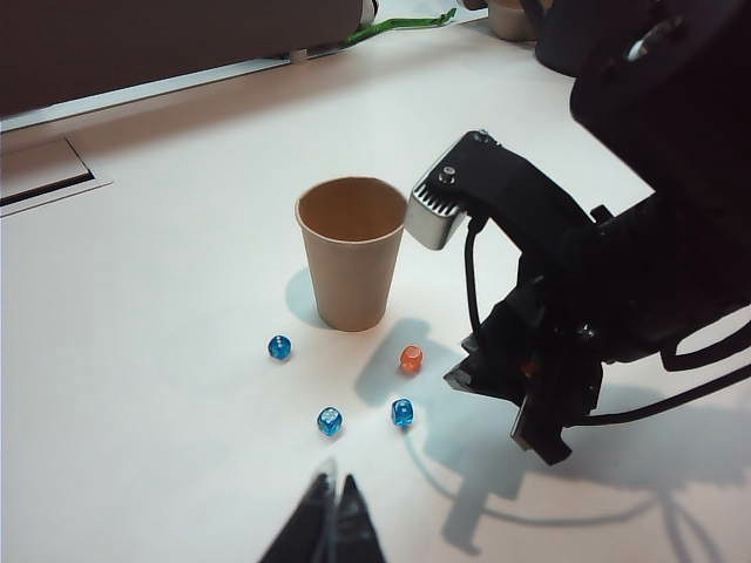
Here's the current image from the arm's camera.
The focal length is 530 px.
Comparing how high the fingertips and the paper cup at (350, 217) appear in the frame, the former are lower.
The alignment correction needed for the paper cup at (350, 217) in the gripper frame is 1.9 cm left and 6.6 cm down.
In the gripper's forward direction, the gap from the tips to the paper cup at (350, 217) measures 29.6 cm.
